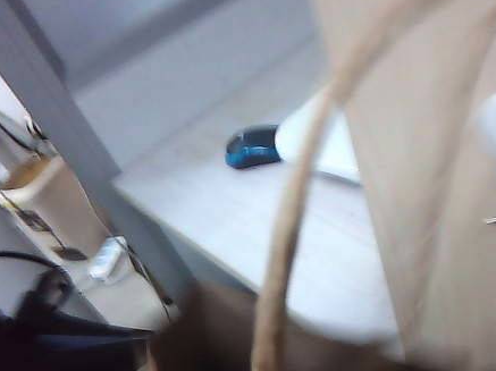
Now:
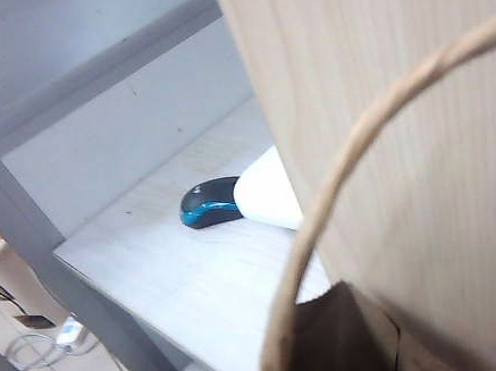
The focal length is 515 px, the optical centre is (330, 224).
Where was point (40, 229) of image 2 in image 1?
[101, 161]
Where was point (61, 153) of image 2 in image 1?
[122, 95]
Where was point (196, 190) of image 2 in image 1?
[240, 134]
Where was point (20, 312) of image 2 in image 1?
[57, 243]
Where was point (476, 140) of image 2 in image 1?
[470, 94]
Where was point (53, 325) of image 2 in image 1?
[86, 257]
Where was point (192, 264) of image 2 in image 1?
[235, 199]
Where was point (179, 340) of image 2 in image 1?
[224, 260]
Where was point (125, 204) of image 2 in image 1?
[174, 145]
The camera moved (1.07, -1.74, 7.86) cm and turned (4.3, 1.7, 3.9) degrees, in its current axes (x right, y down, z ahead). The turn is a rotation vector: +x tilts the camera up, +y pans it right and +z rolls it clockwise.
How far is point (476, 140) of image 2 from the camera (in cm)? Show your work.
Match in image 1: (470, 94)
Lens distortion: small
Corrected for the turn = (470, 94) rotated by (-4.3, -1.7, -3.9) degrees = (444, 127)
Shift in x = 444 - 476 = -32 px
Pixels from centre = 444 - 330 = 114 px
Depth = (focal length · move right - pixels from centre · move ahead) / shift = (515 · 1.07 - 114 · 7.86) / (-32) = (551.05 - 896.04) / (-32) = -344.99 / (-32) = 10.8 cm
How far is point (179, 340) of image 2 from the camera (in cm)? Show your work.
Match in image 1: (224, 260)
Lens distortion: small
Corrected for the turn = (224, 260) rotated by (-4.3, -1.7, -3.9) degrees = (211, 307)
Shift in y = 307 - 340 = -33 px
Pixels from centre = 307 - 224 = 83 px
Depth = (focal length · move down - pixels from centre · move ahead) / shift = (515 · (-1.74) - 83 · 7.86) / (-33) = (-896.1 - 652.38) / (-33) = -1548.48 / (-33) = 46.9 cm
